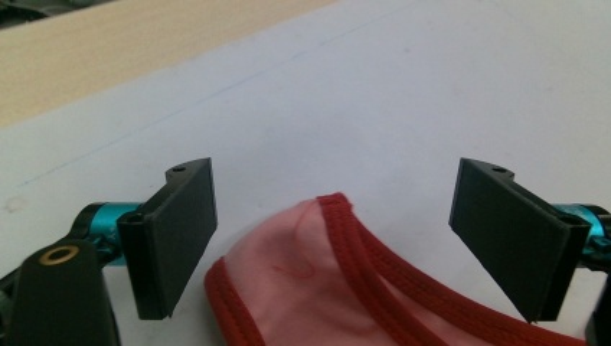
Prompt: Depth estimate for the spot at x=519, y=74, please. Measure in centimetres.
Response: approximately 19.2 centimetres

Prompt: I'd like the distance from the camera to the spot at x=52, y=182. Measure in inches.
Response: approximately 4.3 inches

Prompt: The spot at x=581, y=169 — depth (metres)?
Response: approximately 0.161 metres

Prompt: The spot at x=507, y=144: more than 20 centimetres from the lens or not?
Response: nope

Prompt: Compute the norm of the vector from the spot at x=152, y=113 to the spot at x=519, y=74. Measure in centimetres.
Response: approximately 20.9 centimetres

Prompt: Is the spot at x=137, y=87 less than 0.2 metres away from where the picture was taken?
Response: yep

